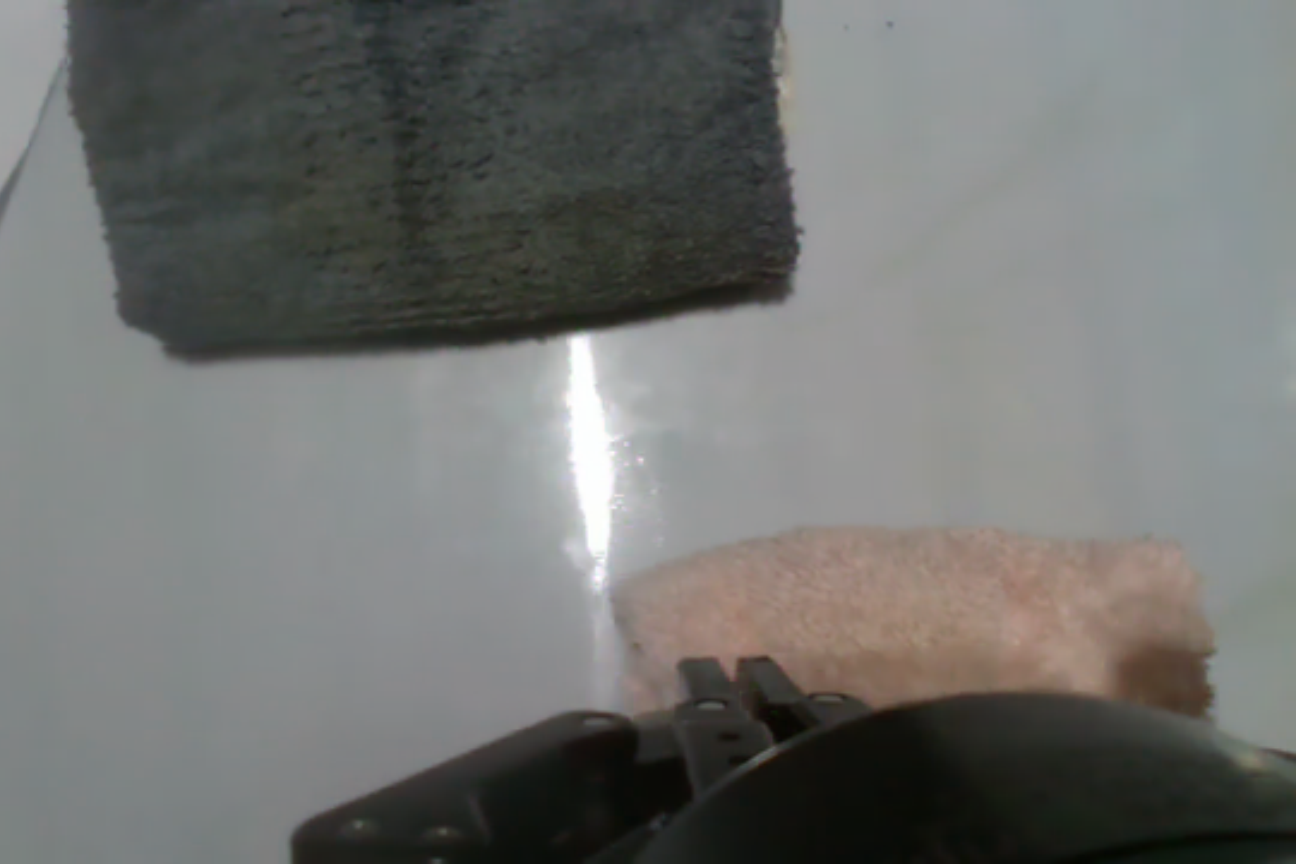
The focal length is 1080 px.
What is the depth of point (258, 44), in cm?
28.9
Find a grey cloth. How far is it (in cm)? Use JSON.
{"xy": [423, 171], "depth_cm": 28.9}
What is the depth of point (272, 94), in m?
0.291
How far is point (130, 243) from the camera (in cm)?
29.7
